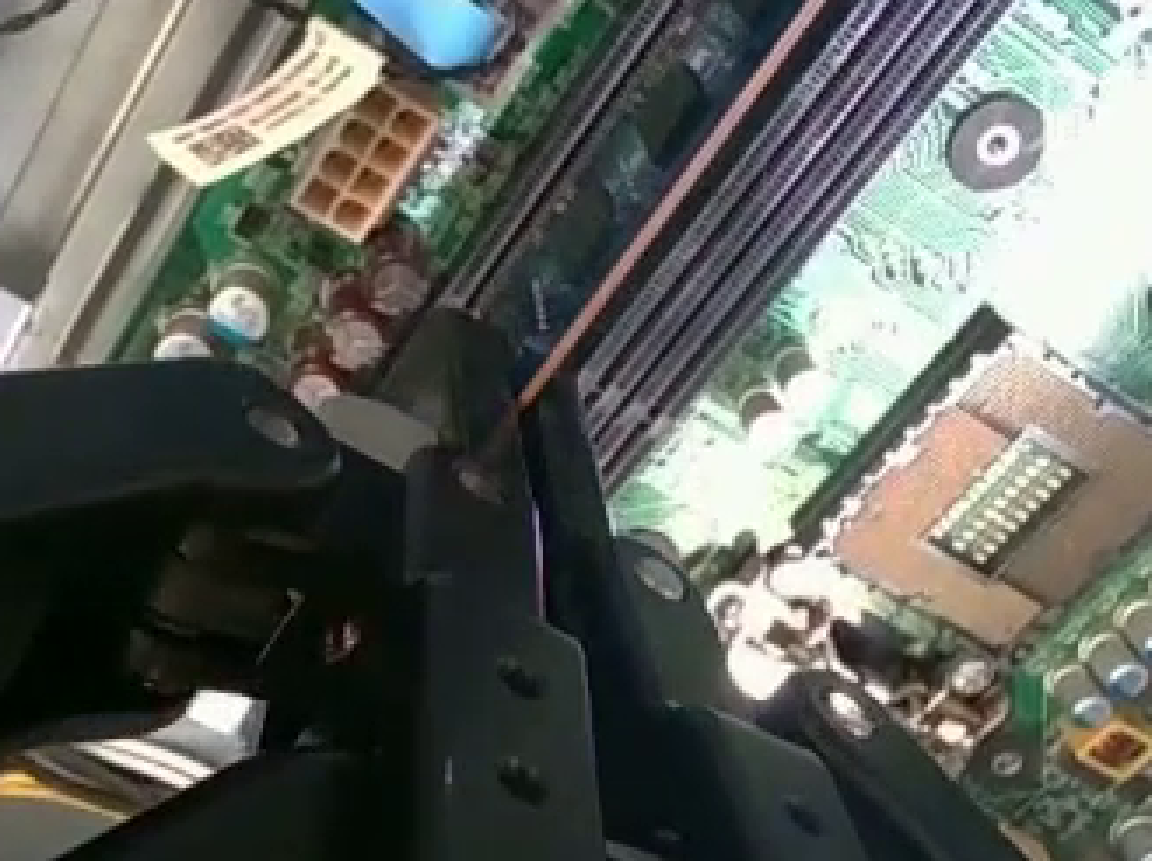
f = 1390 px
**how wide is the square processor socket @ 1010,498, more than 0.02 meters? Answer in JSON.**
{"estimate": true}

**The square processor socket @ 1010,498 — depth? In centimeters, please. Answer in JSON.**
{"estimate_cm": 19.5}

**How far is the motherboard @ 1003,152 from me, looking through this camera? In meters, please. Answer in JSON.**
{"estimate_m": 0.169}

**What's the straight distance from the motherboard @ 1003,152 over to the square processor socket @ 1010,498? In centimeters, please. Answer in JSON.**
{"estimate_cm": 5.2}

